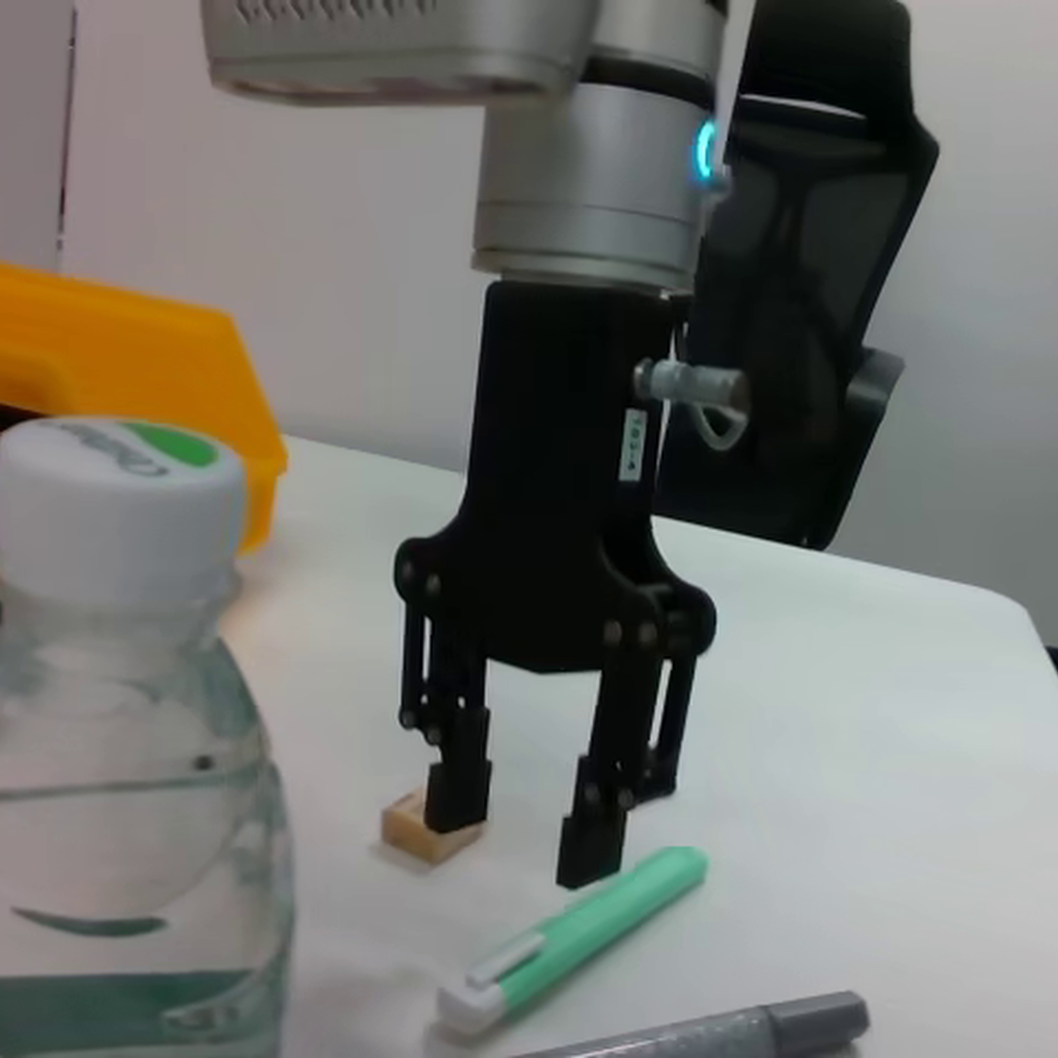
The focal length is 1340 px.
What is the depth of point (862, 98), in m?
2.018
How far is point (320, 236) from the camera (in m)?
0.836
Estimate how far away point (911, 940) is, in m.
0.431
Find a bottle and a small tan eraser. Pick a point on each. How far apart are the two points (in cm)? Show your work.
Bottle: at (82, 891), depth ≈ 17.5 cm
Small tan eraser: at (404, 827), depth ≈ 42.2 cm
Difference in the image plane ≈ 4.8 cm
Depth difference = 42.2 − 17.5 = 24.7 cm
Distance = √(difference in the image plane² + depth difference²) = √(4.8² + 24.7²) = 25.2 cm
